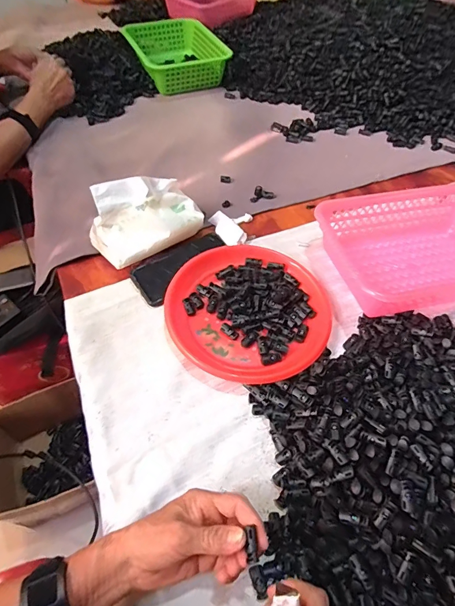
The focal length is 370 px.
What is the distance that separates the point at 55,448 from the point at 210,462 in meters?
0.610

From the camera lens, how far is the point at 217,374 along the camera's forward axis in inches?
19.14

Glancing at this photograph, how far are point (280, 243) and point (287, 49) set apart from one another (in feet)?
2.102

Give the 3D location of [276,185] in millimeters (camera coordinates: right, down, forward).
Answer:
(95, -227, 721)

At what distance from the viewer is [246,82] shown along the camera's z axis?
3.100ft

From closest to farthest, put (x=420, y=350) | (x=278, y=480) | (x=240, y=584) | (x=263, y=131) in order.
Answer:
(x=240, y=584)
(x=278, y=480)
(x=420, y=350)
(x=263, y=131)

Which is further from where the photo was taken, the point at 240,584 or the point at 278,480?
the point at 278,480

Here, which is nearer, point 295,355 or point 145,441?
point 145,441

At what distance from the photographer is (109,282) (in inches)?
22.49

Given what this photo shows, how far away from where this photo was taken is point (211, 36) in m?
1.049

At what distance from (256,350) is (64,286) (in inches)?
11.80

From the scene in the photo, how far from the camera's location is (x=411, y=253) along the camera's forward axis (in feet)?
2.039

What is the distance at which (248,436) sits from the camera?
1.452ft

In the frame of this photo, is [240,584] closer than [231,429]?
Yes

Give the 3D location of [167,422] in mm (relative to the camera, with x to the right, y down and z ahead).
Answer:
(-72, 144, 451)

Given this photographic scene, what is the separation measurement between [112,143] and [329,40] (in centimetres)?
60.1

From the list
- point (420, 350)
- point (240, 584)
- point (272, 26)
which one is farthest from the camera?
point (272, 26)

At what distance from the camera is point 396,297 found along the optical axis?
0.478 m

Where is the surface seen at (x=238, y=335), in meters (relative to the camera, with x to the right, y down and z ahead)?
(0.015, 0.045, 0.511)

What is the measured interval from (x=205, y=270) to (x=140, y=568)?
0.373 m

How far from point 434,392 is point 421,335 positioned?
97mm

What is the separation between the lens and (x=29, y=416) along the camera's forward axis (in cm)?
82.6

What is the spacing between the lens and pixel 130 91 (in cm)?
88.9
